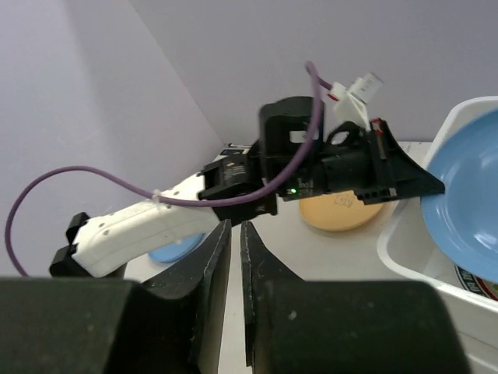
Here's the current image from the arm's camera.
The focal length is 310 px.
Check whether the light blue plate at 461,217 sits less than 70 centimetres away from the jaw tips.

Yes

